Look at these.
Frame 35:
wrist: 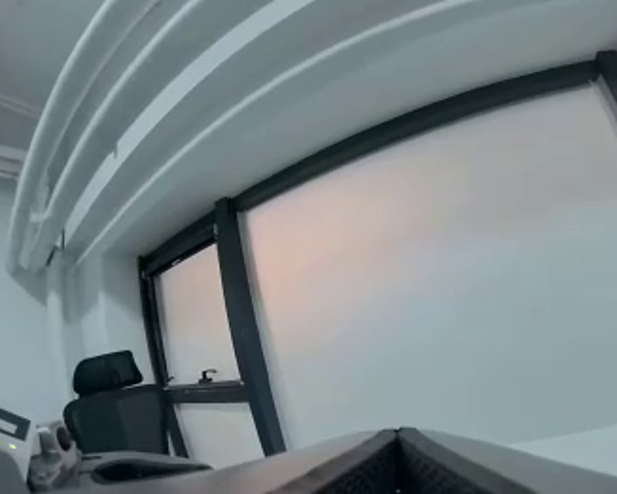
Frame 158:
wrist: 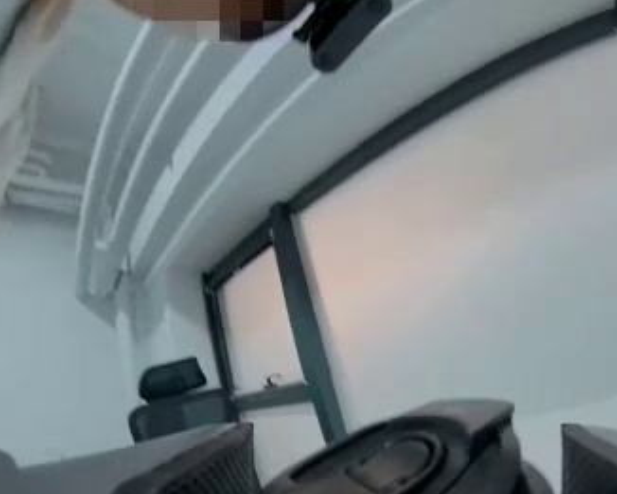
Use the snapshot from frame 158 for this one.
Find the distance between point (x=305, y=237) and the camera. 55.5 inches
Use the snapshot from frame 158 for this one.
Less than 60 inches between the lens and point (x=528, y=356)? yes
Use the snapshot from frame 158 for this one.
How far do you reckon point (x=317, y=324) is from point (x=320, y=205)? 21.5 inches
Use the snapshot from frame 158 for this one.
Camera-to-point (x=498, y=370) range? 26.8 inches
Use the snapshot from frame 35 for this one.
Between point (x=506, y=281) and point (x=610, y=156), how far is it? 22.1 inches
